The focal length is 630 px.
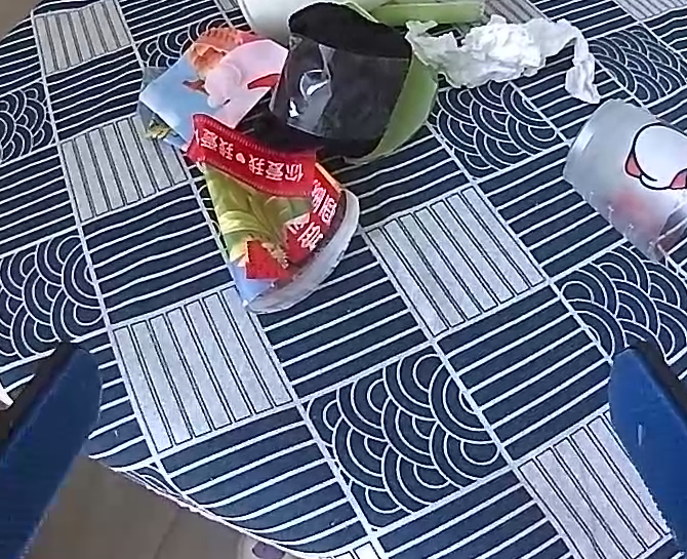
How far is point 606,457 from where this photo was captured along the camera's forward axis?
281 mm

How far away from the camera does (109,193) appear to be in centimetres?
36.5

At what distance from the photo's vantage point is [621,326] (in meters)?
0.31

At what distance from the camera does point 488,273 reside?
1.096ft

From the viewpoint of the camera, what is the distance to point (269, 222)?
0.32 metres

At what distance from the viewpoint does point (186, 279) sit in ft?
1.10

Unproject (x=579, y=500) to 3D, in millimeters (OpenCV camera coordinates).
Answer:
(109, 107, 271)

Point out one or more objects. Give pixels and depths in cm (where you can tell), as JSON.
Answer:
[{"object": "clear plastic cup", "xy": [639, 182]}, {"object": "green bowl", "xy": [357, 94], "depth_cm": 31.4}]

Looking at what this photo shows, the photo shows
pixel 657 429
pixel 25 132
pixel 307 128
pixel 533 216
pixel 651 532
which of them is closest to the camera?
pixel 657 429

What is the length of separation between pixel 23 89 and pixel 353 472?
35.6cm

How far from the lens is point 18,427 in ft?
0.28

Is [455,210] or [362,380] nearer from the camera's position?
[362,380]

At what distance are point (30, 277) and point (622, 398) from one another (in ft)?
1.07

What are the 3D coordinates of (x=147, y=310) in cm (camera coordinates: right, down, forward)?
(-10.4, 1.8, 32.7)

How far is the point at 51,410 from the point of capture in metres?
0.09

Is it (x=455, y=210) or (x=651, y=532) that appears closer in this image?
(x=651, y=532)

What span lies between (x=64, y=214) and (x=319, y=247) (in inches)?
6.35

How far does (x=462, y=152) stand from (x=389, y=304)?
112 mm
